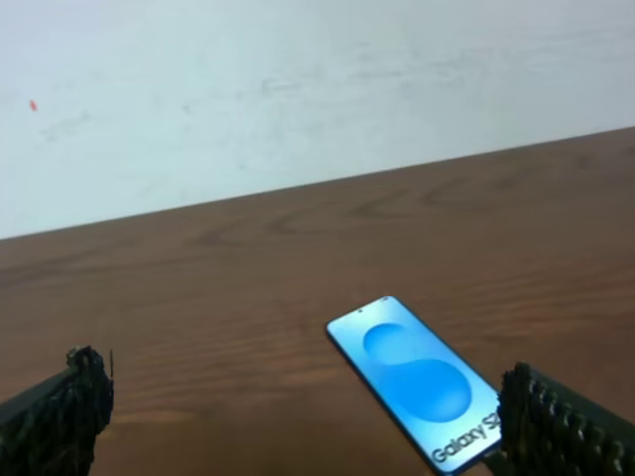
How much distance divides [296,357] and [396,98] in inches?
15.69

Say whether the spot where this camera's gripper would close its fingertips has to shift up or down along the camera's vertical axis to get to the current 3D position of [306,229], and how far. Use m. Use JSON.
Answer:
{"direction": "up", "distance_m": 0.044}

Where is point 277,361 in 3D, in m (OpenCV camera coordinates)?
(-0.034, 0.103, 0.358)

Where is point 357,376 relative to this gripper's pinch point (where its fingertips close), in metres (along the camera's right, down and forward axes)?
(0.035, 0.075, 0.245)

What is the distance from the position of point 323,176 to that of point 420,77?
0.19 m

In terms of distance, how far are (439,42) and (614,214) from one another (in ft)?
0.99

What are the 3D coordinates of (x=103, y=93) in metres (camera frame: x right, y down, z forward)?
(-0.260, -0.176, 0.513)

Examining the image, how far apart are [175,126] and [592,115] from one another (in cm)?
63.5

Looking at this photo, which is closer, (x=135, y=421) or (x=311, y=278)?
(x=135, y=421)

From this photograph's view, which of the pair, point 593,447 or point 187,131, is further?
point 187,131

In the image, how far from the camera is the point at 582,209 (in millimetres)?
512

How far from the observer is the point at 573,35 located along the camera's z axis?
0.61 meters

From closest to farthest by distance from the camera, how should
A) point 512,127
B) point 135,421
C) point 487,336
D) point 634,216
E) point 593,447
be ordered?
1. point 593,447
2. point 135,421
3. point 487,336
4. point 634,216
5. point 512,127

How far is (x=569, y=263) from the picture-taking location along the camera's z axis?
1.419 feet

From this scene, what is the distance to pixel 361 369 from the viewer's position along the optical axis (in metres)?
0.34

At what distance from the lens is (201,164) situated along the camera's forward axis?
58.4cm

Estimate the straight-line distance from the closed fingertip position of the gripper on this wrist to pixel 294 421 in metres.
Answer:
0.24

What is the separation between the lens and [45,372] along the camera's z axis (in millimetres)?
367

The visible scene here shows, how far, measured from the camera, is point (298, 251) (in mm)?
489

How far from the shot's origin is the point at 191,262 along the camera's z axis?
489 millimetres

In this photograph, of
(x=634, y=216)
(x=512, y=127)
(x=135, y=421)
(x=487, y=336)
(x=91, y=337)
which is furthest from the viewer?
(x=512, y=127)

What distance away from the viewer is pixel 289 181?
62.7cm

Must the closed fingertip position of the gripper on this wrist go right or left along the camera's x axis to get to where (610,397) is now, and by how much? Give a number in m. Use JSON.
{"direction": "right", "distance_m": 0.211}

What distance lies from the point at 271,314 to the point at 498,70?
47.5 centimetres

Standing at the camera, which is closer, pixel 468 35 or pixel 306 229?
pixel 306 229

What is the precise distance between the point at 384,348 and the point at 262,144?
34.8 centimetres

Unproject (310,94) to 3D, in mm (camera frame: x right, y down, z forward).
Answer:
(-10, -190, 570)
